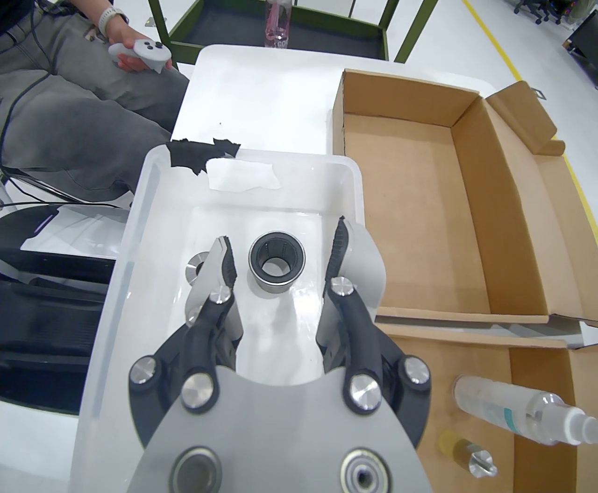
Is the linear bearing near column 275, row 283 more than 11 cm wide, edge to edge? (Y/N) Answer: N
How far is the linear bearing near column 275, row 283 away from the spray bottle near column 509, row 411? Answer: ~22.5 cm
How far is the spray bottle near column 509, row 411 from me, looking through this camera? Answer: ~16.4 cm
